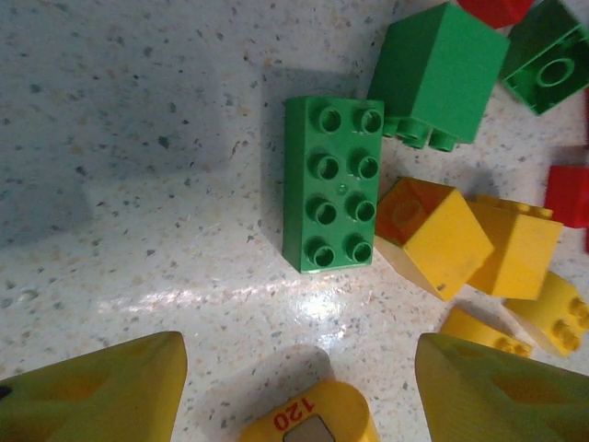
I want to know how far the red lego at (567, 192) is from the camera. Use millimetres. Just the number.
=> 190
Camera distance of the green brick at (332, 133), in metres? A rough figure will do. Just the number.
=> 0.12
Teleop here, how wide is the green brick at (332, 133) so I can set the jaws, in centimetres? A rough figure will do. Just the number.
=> 4
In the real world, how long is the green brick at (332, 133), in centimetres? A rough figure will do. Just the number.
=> 6
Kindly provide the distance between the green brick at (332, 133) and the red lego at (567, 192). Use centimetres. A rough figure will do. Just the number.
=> 15
